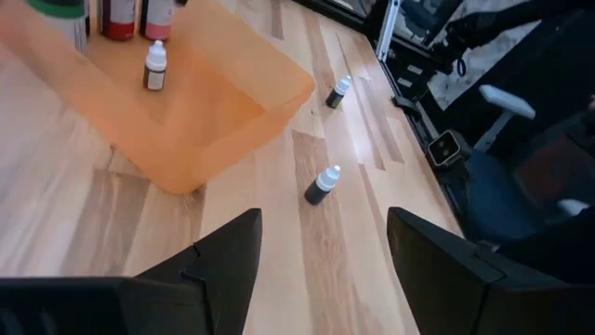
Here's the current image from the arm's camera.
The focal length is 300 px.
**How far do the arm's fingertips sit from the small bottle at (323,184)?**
Distance is 177mm.

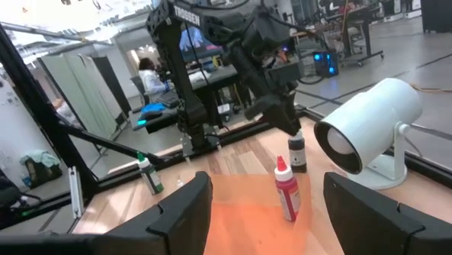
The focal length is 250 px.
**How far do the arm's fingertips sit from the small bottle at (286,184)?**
Distance is 292mm.

